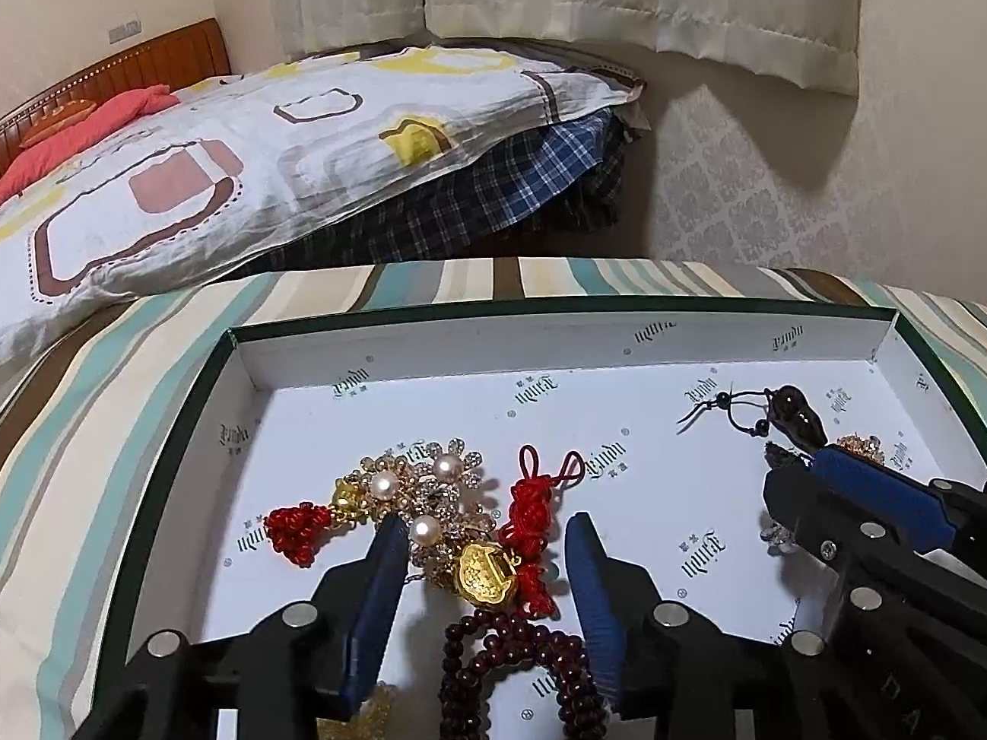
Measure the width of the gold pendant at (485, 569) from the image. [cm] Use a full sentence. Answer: The real-world width of the gold pendant at (485, 569) is close to 1.7 cm.
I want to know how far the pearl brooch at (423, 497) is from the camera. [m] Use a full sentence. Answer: The distance between the lens and the pearl brooch at (423, 497) is 0.143 m.
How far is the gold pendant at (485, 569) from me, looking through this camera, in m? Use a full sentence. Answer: The range from the camera to the gold pendant at (485, 569) is 0.129 m.
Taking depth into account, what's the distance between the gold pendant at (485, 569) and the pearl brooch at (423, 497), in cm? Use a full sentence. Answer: The direct distance between the gold pendant at (485, 569) and the pearl brooch at (423, 497) works out to 3.0 cm.
